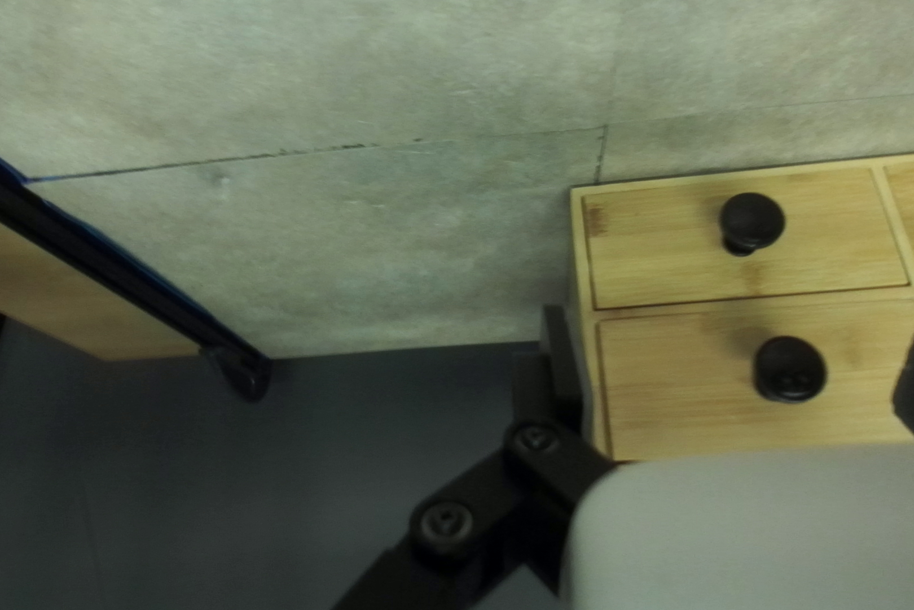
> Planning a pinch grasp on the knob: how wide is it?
1.2 inches.
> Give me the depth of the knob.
10.1 inches.
